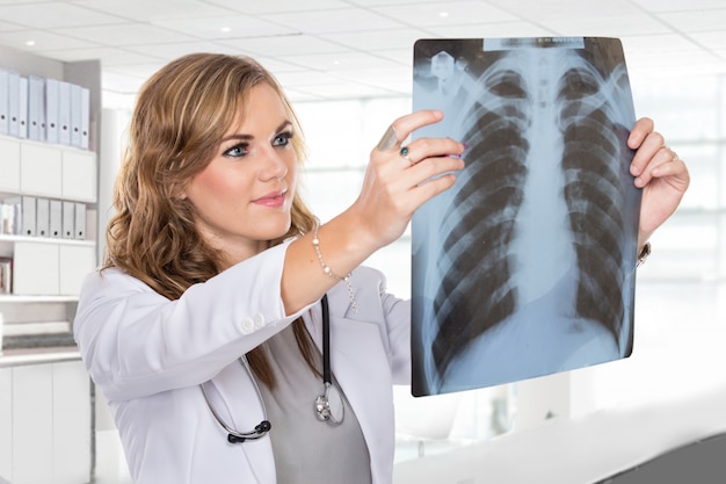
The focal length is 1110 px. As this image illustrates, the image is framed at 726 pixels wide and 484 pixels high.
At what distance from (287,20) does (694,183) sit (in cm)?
436

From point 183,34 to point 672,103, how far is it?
174 inches

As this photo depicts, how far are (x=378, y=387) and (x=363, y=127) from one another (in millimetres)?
9040

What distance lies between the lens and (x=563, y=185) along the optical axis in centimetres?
112

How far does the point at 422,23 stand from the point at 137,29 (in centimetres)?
171

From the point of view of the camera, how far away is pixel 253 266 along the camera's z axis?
102cm

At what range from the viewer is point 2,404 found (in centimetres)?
568

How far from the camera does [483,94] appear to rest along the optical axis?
104 cm

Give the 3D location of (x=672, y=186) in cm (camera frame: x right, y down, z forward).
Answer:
(35, -6, 124)

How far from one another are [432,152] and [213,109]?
1.29 ft

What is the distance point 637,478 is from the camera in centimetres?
135

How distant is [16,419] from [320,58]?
3.33 m

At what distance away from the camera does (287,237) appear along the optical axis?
153 centimetres

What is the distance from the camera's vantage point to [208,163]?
1258 mm

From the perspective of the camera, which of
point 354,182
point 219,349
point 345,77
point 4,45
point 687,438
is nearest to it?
point 219,349

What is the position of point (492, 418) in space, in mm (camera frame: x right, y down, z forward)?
(977, 1332, 8398)

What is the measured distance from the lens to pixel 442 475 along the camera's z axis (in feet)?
7.12

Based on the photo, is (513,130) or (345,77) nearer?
(513,130)

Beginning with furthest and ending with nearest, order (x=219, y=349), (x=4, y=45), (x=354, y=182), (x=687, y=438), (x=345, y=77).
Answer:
(x=354, y=182) > (x=345, y=77) > (x=4, y=45) > (x=687, y=438) > (x=219, y=349)

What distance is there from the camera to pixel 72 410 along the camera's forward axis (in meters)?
6.10

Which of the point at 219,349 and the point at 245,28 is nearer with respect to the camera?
the point at 219,349

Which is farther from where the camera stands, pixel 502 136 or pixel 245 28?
pixel 245 28

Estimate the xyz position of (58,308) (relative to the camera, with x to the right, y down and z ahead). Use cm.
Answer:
(-178, 39, 650)
